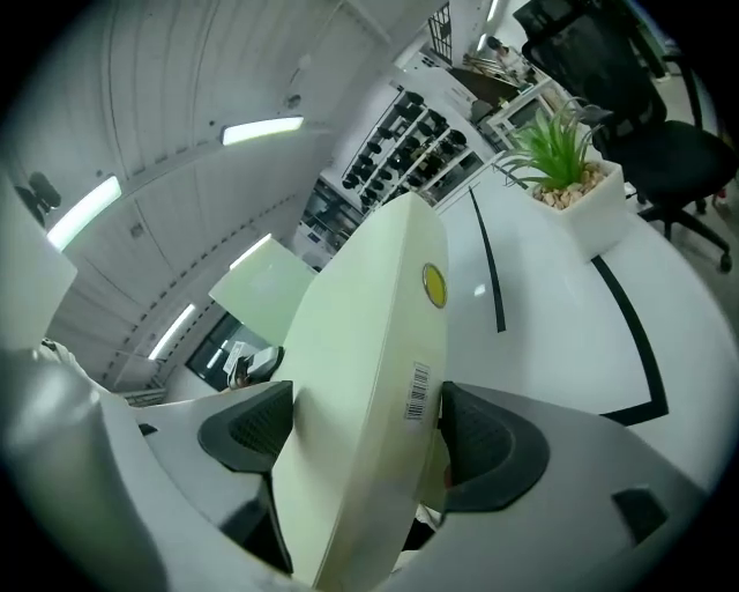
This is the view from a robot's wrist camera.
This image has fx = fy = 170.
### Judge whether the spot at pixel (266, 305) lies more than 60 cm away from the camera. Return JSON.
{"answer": false}

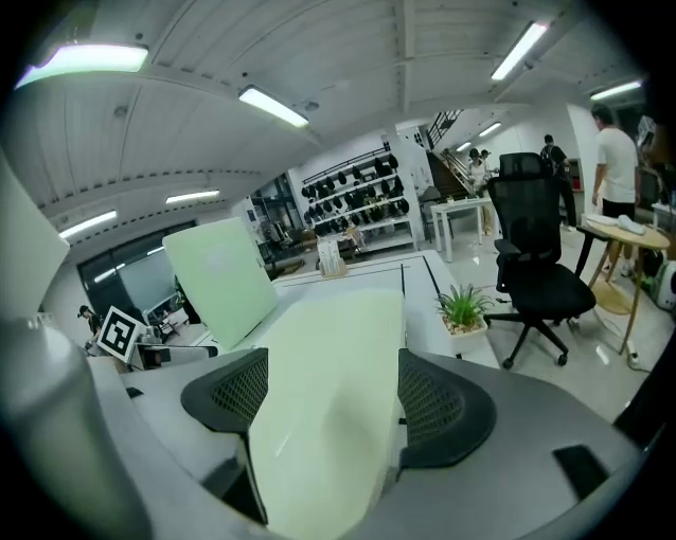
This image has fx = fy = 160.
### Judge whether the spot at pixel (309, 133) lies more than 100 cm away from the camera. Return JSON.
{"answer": true}

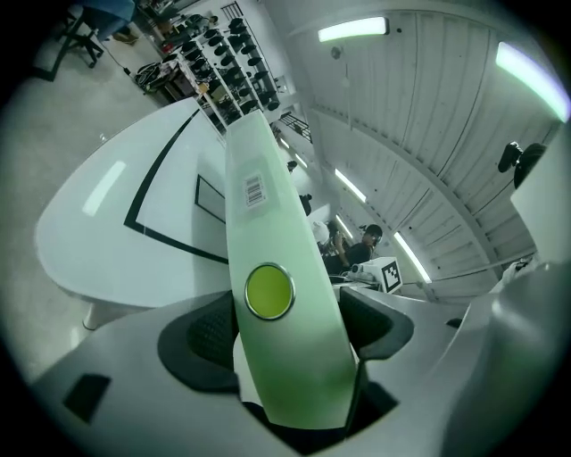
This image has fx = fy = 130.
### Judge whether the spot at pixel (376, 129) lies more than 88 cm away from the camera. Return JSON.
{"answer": true}

